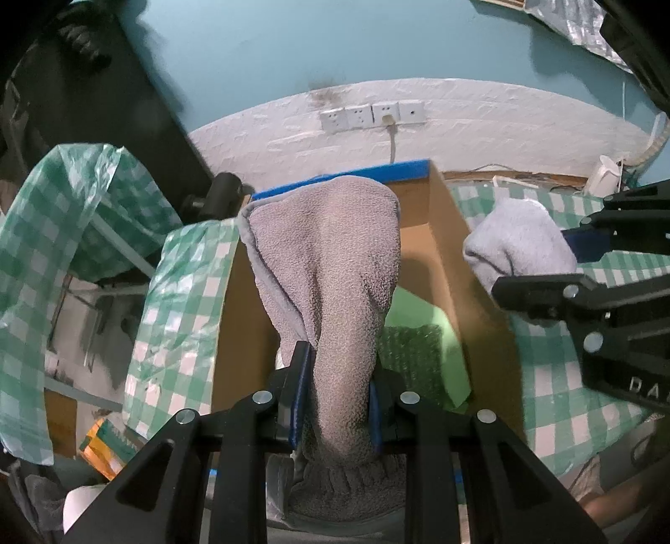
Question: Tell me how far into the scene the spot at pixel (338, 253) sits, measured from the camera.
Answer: 11.8 cm from the camera.

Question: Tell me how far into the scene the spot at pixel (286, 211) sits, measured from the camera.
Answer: 15.4 cm from the camera.

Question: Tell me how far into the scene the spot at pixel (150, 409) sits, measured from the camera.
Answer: 28.6 cm from the camera.

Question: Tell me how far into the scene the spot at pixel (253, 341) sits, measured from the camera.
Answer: 25.1 cm from the camera.

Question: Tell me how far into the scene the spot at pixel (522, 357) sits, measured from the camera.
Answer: 20.9 cm from the camera.

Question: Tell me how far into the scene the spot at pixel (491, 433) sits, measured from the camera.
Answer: 5.5 cm from the camera.

